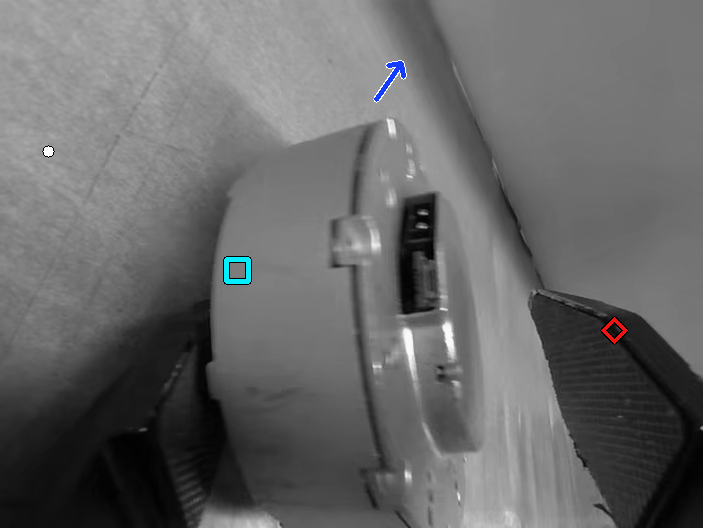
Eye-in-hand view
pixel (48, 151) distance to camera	7.8 cm
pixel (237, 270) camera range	7.4 cm
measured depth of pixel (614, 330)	7.2 cm
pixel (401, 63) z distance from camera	25.1 cm
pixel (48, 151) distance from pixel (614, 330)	10.5 cm
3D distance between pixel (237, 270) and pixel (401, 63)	22.0 cm
